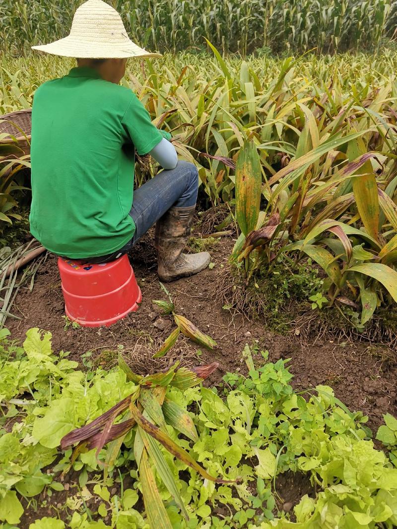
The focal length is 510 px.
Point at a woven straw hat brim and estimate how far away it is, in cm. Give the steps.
Location: (94, 49)
Edge pixels: (32, 47), (161, 55)
Size in the image = sqrt((161 - 32)**2 + (55 - 47)**2) = 129 px
True size ~ 40.1 cm
Distance from the camera = focal length * true size / size in the image = 510 * 40.1 / 129 = 158.5 cm
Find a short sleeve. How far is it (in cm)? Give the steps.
Location: (141, 127)
Edge pixels: (132, 94), (150, 150)
Size in the image = sqrt((150 - 132)**2 + (150 - 94)**2) = 59 px
True size ~ 19.2 cm
Distance from the camera = focal length * true size / size in the image = 510 * 19.2 / 59 = 166.0 cm
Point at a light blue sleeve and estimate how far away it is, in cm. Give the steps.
Location: (165, 154)
Edge pixels: (158, 143), (173, 168)
Size in the image = sqrt((173 - 158)**2 + (168 - 143)**2) = 29 px
True size ~ 10.3 cm
Distance from the camera = focal length * true size / size in the image = 510 * 10.3 / 29 = 181.1 cm
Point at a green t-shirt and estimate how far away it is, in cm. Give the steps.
Location: (85, 163)
Edge pixels: (77, 258), (93, 69)
Size in the image = sqrt((93 - 77)**2 + (258 - 69)**2) = 190 px
True size ~ 60.9 cm
Distance from the camera = focal length * true size / size in the image = 510 * 60.9 / 190 = 163.5 cm
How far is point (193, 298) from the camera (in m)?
1.978
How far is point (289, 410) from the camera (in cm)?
151.7
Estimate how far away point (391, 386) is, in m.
1.636
